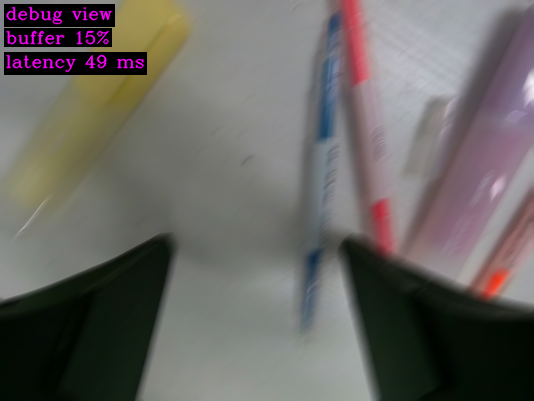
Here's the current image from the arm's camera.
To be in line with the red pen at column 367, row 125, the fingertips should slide 4.6cm to the right.
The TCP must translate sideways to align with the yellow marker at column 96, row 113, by 6.0cm to the left.
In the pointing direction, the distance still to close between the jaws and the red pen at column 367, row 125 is 2.7cm.
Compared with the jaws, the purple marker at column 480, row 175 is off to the right.
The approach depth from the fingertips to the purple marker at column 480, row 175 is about 0.9cm.
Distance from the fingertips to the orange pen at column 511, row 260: 11.9cm.
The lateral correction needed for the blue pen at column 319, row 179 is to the right.
